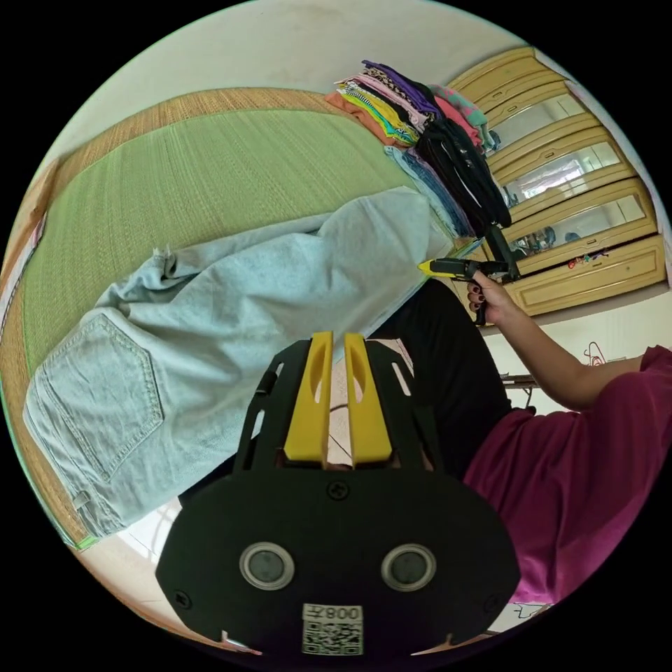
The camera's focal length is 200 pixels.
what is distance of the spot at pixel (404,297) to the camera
Depth: 51.1 centimetres.
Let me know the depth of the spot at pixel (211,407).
The spot at pixel (211,407) sits about 29.1 centimetres away.
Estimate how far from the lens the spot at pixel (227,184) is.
About 36.4 centimetres.
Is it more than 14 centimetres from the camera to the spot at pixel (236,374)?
Yes.
